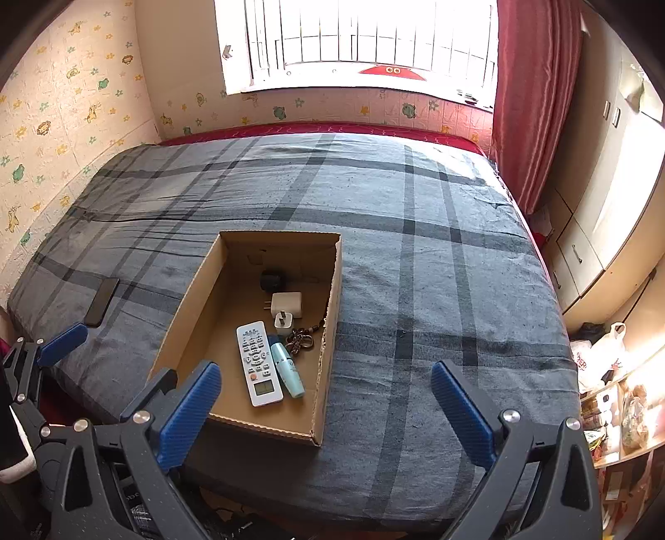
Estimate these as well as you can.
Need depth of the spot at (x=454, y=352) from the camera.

36.8 cm

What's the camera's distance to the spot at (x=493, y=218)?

56.9 cm

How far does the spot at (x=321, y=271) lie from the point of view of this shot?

45.3 cm

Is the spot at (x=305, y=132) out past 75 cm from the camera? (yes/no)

yes

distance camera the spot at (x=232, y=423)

22.0 cm

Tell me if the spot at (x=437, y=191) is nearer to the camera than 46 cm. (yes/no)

no

